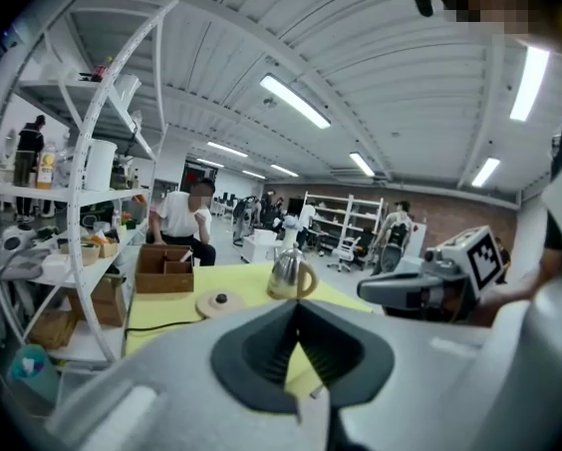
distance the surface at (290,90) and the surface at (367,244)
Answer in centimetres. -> 363.3 cm
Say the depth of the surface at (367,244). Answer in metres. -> 3.489 m
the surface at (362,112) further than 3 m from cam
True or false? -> false
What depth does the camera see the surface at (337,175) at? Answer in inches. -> 186.3 in
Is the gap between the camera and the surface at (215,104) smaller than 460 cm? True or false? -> true
